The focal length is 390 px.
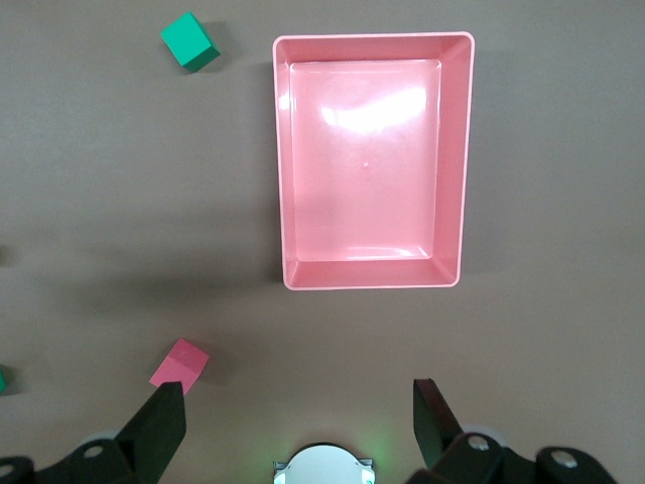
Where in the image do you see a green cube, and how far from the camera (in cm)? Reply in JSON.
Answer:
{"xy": [189, 40], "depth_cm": 50.6}

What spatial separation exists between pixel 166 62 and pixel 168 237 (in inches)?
10.26

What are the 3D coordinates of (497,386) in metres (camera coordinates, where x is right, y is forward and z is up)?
(0.308, 0.690, -0.255)

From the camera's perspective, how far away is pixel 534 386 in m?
0.690

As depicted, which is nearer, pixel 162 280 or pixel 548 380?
pixel 162 280

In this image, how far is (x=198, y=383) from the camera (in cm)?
68.9

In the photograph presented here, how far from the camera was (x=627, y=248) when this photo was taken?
2.050ft

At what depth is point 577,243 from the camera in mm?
623

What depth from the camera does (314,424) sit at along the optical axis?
710 millimetres

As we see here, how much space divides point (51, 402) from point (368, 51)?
0.795m

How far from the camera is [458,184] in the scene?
0.515m

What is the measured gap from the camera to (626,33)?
1.790 ft

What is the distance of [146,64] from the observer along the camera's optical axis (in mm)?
557

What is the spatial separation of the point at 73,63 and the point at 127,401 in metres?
0.564

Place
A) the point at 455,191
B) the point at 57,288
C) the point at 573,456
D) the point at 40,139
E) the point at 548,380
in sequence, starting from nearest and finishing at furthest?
the point at 573,456 < the point at 455,191 < the point at 40,139 < the point at 57,288 < the point at 548,380

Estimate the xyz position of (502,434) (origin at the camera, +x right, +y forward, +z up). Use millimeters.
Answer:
(329, 716, -353)

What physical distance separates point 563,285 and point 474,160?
0.264 m

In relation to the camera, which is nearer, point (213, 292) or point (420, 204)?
point (420, 204)
